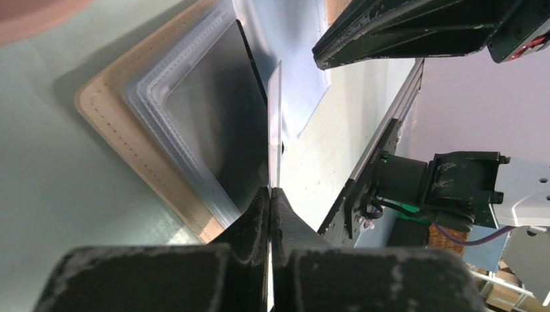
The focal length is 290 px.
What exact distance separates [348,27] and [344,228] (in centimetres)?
27.3

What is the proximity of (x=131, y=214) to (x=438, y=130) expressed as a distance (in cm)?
71.1

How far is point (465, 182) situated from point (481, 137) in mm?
388

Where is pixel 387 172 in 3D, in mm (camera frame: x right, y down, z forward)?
(151, 22, 387)

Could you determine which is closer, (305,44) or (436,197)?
(305,44)

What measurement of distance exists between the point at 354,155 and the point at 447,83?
394 millimetres

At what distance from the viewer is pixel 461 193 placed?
1.048 feet

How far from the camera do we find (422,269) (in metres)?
0.03

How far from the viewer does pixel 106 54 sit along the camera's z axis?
0.09 metres

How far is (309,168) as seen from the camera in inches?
9.52

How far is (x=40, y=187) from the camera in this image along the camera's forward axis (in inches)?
3.31

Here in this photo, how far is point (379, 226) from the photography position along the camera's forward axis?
0.56m

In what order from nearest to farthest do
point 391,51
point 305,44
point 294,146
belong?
point 391,51, point 305,44, point 294,146

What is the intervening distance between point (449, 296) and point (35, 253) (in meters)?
0.11

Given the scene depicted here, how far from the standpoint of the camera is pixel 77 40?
0.08 m

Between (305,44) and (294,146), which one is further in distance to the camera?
(294,146)

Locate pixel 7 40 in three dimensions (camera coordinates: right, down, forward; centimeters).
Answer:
(-6.7, -2.9, 7.2)

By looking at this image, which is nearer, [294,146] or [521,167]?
[294,146]

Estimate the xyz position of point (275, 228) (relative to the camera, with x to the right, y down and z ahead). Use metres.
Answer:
(0.000, 0.023, 0.090)

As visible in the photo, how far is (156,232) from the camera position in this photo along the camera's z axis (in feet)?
0.40

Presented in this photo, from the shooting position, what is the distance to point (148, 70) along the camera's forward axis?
9.4 centimetres

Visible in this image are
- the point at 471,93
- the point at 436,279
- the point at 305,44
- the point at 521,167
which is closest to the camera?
the point at 436,279

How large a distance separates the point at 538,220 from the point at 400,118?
26.0 centimetres
